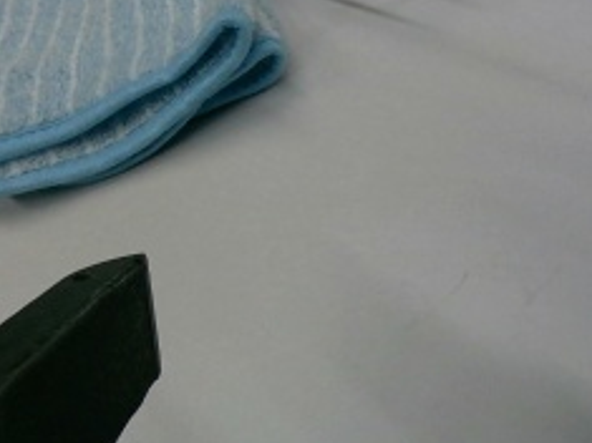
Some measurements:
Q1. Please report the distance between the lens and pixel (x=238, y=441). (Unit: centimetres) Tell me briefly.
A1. About 14.2 centimeters.

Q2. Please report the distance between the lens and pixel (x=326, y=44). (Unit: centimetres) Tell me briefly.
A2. About 23.8 centimeters.

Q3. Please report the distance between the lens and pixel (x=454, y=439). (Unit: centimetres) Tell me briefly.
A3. About 12.4 centimeters.

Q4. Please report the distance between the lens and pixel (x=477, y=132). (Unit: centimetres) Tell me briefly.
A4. About 18.0 centimeters.

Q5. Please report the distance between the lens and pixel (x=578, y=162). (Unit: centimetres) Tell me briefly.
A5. About 16.0 centimeters.

